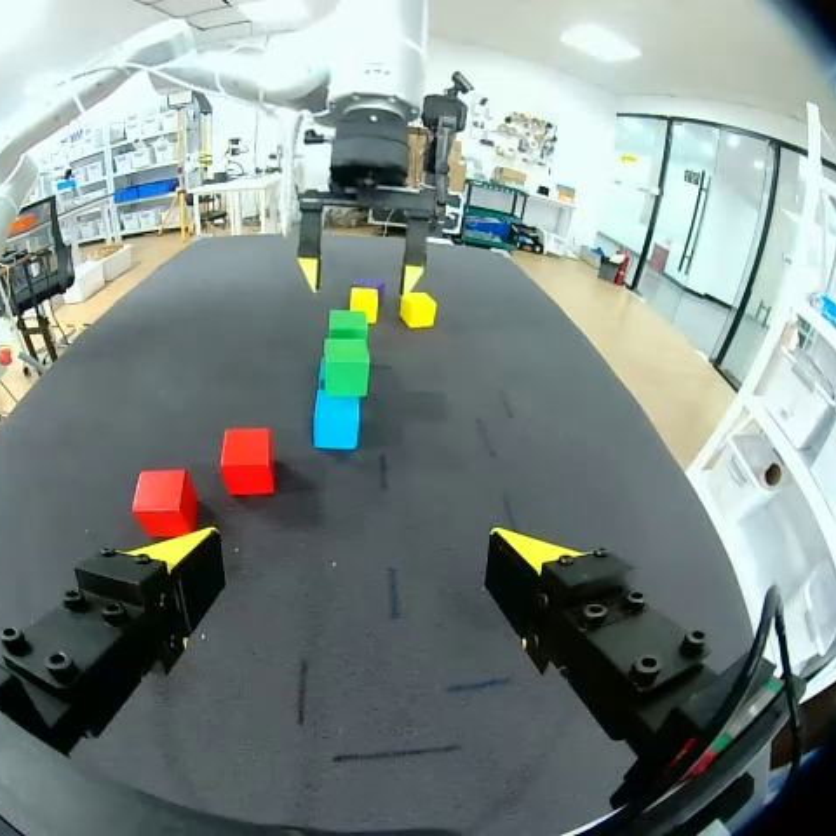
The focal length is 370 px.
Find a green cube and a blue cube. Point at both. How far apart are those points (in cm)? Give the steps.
Green cube: pixel (347, 356), depth ≈ 24.6 cm
Blue cube: pixel (335, 413), depth ≈ 24.5 cm
Gap across the image ≈ 3.9 cm
Depth gap = 24.6 − 24.5 = 0.1 cm
Total distance = √(gap across the image² + depth gap²) = √(3.9² + 0.1²) = 3.9 cm
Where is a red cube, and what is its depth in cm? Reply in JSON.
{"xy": [246, 448], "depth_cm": 21.4}
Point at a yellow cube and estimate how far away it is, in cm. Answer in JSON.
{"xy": [417, 305], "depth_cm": 39.6}
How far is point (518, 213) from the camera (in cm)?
364.6
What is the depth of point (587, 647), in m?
0.048
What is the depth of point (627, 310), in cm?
274.9
